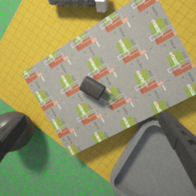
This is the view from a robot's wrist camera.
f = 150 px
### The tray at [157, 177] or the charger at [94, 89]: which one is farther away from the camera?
The tray sits farther back.

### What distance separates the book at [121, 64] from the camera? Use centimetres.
Maybe 21.4 centimetres.

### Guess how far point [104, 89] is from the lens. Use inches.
8.3 inches.

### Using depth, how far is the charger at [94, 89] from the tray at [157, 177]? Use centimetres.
I get 19.2 centimetres.

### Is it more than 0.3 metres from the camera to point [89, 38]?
no

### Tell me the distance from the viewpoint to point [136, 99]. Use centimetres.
21.9 centimetres.

